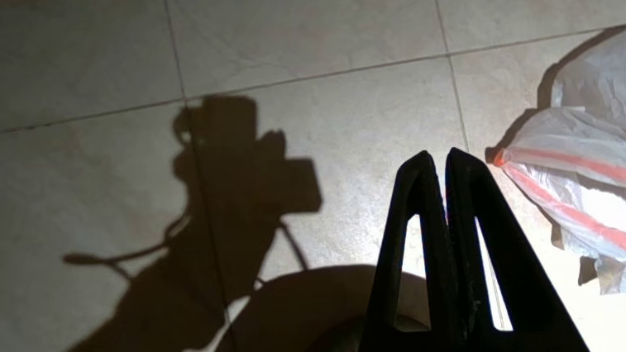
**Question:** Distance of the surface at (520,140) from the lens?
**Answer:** It's about 21.4 in away.

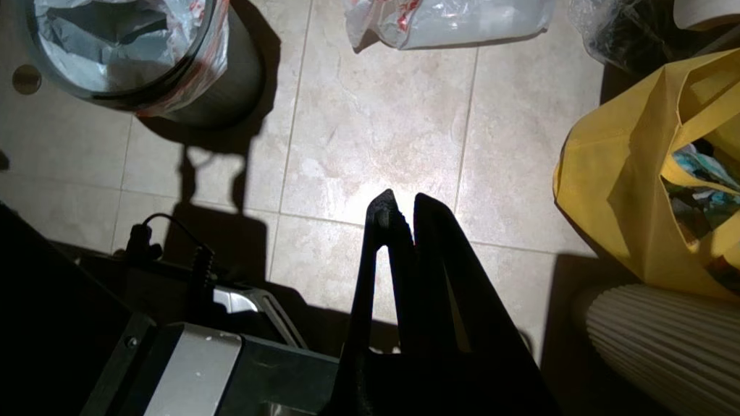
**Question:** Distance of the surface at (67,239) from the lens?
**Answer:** It's about 34.3 in away.

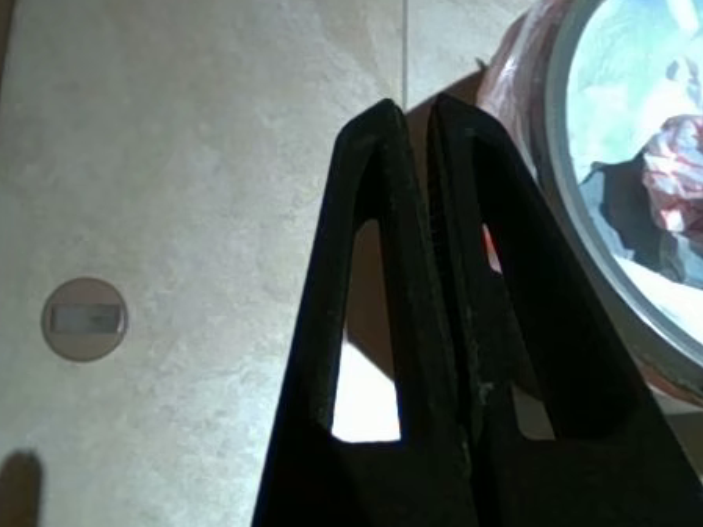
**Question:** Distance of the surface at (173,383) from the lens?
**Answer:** It's about 27.1 in away.

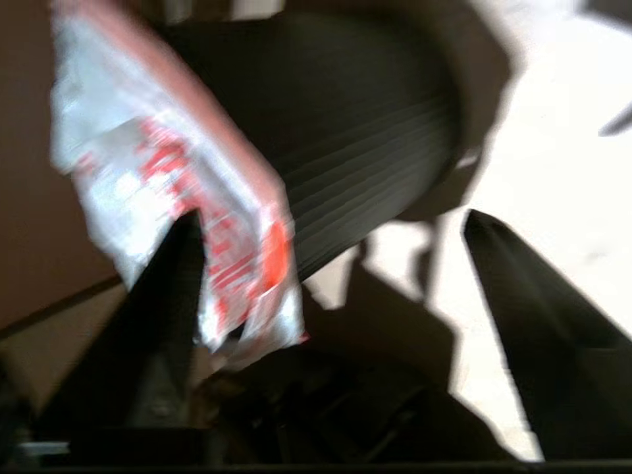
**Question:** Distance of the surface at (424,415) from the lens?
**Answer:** It's about 21.7 in away.

